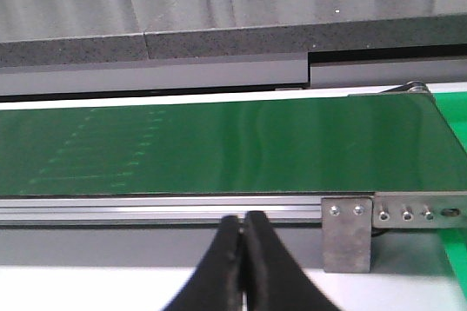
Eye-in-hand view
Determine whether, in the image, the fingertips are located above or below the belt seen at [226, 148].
Below
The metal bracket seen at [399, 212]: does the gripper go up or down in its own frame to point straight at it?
Down
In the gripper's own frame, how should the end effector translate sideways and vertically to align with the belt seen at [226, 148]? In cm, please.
1.3 centimetres left and 6.6 centimetres down
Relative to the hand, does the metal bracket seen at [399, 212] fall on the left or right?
Right
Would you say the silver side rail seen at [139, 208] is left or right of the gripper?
Left
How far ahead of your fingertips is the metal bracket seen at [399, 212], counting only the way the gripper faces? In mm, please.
Roughly 142 millimetres
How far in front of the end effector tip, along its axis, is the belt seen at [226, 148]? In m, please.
Roughly 0.222 metres
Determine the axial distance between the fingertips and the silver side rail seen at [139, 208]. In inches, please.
Roughly 6.8 inches
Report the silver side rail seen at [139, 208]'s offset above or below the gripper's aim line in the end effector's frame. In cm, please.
9.2 centimetres down
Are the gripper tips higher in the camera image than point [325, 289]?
Yes
